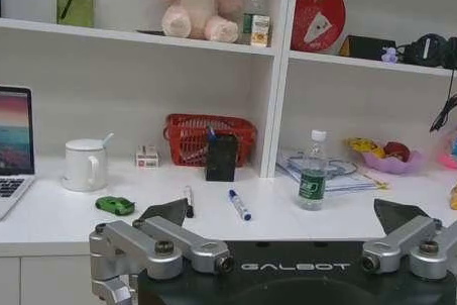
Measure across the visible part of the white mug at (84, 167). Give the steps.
Real span ≈ 11.1 cm
Endpoints: (84, 139), (84, 191)
Span in the image = 191 - 139 = 52 px
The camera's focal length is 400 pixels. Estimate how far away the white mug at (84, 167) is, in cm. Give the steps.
Depth = focal length × real span / span in the image = 400 × 11.1 / 52 = 85.4 cm
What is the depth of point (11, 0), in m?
1.046
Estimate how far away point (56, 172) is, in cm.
93.5
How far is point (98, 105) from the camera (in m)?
1.156
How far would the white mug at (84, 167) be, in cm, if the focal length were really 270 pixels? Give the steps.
Depth = focal length × real span / span in the image = 270 × 11.1 / 52 = 57.6 cm
